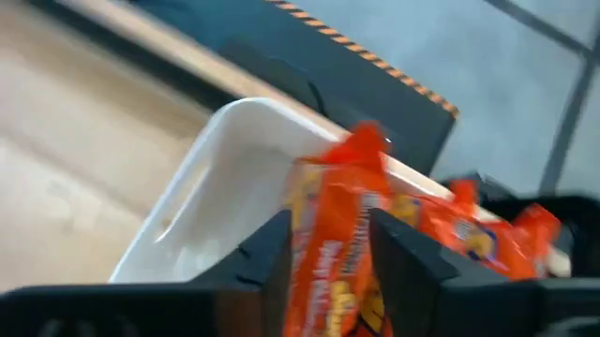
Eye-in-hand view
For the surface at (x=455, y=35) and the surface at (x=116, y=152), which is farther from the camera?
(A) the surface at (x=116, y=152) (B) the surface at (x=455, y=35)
(B)
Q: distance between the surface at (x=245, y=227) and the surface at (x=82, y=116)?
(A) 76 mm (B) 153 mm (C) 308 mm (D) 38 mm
(B)
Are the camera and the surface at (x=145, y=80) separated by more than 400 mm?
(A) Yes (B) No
(B)
